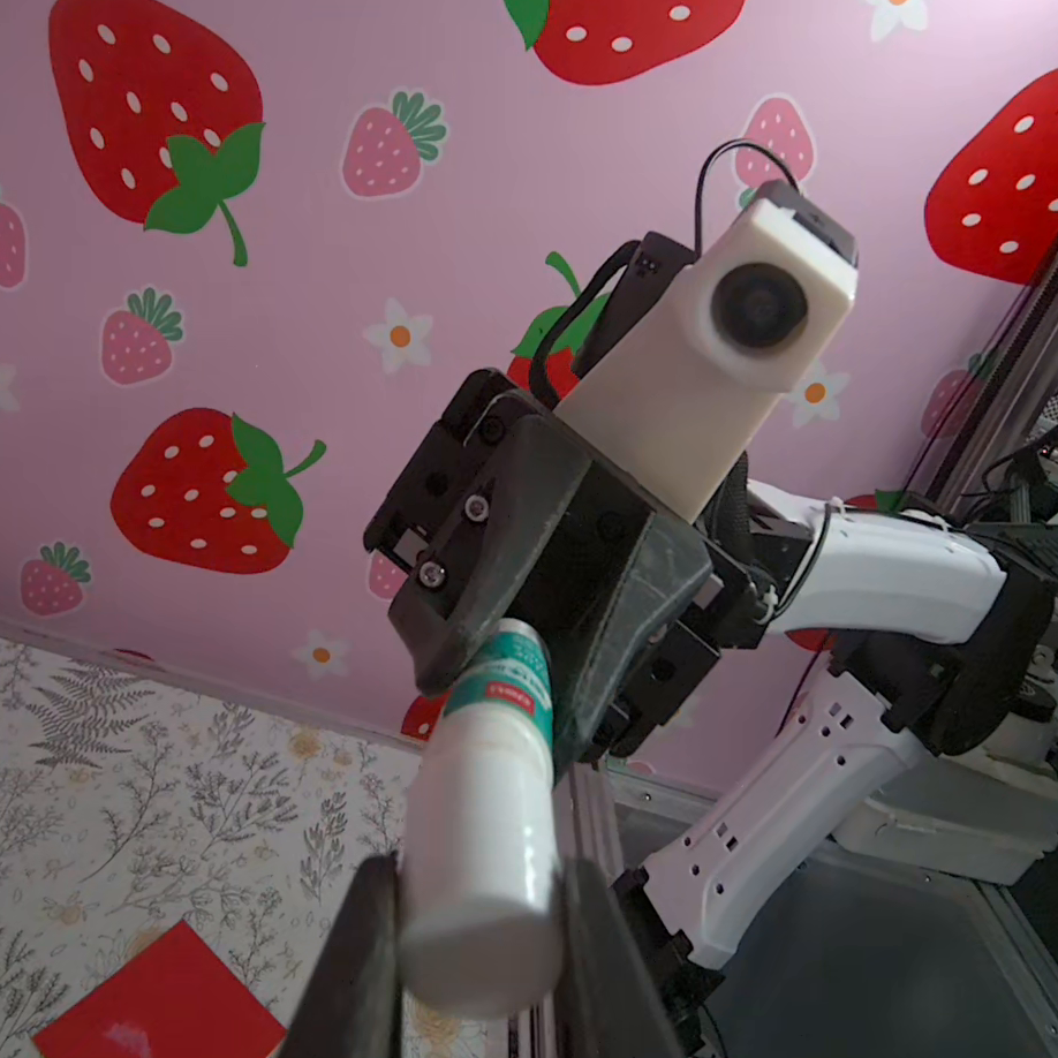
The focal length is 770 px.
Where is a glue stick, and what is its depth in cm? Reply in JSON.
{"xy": [476, 927], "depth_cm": 8.1}
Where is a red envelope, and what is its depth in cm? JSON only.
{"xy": [168, 1037], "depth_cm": 48.0}
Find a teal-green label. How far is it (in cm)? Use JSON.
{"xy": [506, 677], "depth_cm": 12.8}
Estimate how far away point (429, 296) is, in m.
0.66
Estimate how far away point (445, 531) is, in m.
0.21
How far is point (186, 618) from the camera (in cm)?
77.2
